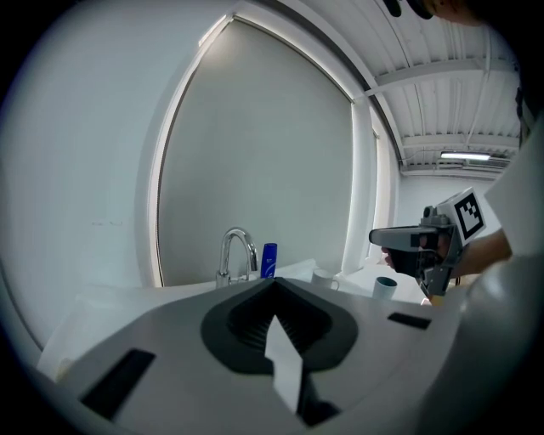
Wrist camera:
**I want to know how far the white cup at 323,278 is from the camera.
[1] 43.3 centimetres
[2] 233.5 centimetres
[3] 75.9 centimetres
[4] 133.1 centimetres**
[1]

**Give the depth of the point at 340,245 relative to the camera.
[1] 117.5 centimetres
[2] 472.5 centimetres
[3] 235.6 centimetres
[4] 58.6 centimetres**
[1]

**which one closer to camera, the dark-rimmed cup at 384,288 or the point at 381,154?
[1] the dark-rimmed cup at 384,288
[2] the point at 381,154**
[1]

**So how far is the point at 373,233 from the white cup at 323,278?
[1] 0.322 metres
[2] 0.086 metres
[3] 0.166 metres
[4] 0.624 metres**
[1]

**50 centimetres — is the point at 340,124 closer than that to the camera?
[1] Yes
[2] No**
[2]

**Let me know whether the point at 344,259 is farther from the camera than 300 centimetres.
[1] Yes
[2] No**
[2]

